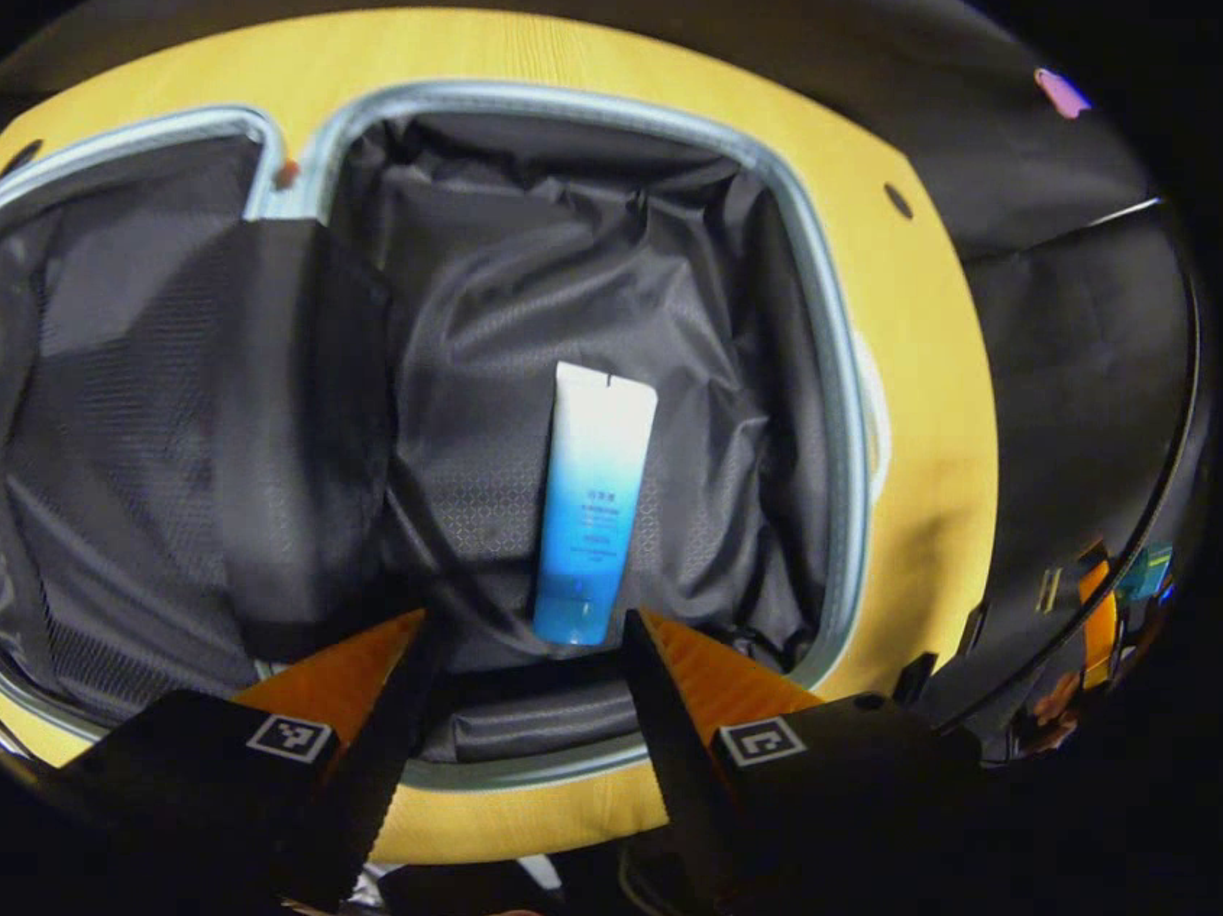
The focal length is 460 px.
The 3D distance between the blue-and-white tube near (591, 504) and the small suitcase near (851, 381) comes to 124 millimetres.
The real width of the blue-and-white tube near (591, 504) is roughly 38 millimetres.
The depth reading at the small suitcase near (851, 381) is 158 millimetres.
